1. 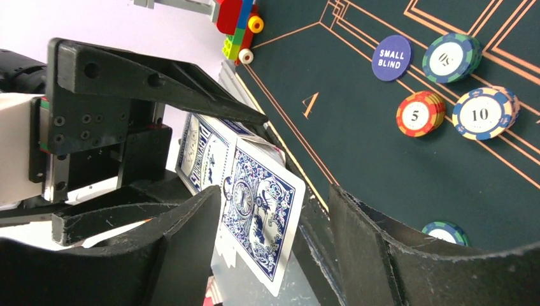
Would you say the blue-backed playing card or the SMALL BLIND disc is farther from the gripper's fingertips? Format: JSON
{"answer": "SMALL BLIND disc"}
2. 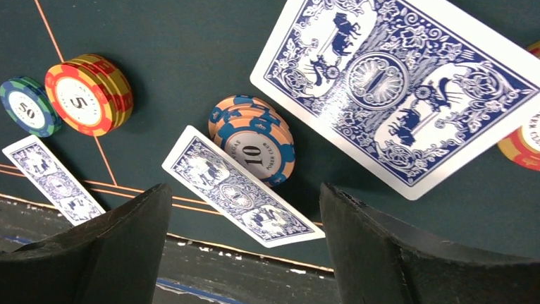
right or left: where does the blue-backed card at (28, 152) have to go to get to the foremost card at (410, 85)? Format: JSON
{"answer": "right"}
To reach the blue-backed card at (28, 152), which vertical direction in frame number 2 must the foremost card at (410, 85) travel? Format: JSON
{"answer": "down"}
